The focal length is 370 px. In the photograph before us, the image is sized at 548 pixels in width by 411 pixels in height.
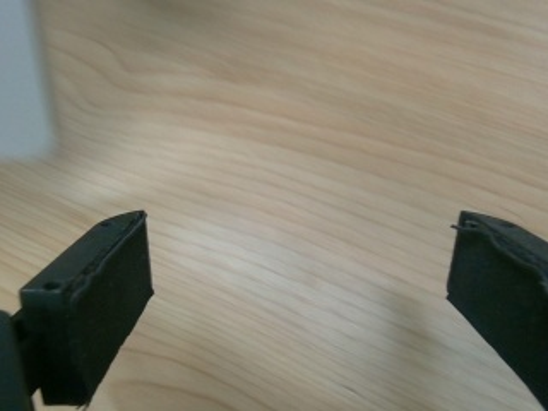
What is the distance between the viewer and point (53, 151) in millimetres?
163

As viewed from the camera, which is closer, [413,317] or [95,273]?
[95,273]

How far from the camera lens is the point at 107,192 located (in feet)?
0.499

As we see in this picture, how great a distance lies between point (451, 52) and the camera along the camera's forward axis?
0.172m

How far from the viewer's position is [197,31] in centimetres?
19.1

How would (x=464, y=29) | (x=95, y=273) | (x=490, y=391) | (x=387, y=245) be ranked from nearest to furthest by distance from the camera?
1. (x=95, y=273)
2. (x=490, y=391)
3. (x=387, y=245)
4. (x=464, y=29)

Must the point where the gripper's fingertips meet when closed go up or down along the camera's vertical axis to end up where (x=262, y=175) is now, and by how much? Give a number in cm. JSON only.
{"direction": "up", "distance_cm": 2.1}

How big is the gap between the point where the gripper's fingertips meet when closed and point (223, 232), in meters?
0.038

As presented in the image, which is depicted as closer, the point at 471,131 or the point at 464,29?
the point at 471,131

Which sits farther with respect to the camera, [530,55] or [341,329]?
[530,55]

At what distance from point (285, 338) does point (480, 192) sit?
0.090 meters

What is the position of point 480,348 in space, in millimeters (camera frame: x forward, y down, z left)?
(116, 45, -64)

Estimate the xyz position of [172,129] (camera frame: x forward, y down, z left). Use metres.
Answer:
(0.164, -0.034, 0.045)

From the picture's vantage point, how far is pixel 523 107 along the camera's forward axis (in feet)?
0.510

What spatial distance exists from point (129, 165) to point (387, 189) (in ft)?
0.351

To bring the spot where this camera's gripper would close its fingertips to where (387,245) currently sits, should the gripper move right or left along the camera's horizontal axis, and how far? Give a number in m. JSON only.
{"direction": "right", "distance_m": 0.034}

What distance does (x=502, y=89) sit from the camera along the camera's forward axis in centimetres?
16.0

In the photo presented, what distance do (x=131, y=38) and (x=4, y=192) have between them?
0.099 metres

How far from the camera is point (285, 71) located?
0.174 meters

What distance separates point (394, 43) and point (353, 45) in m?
0.019

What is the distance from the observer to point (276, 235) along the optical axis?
0.453ft

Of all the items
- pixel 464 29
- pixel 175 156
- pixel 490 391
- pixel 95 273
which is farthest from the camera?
pixel 464 29

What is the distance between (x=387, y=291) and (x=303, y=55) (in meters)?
0.116

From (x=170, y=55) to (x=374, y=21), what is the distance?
10.3 centimetres

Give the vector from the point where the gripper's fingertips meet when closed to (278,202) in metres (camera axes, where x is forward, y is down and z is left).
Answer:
(0.032, -0.010, 0.005)

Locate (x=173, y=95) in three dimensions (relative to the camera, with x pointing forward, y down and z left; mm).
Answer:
(173, -52, 47)

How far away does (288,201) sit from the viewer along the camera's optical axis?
0.144 metres
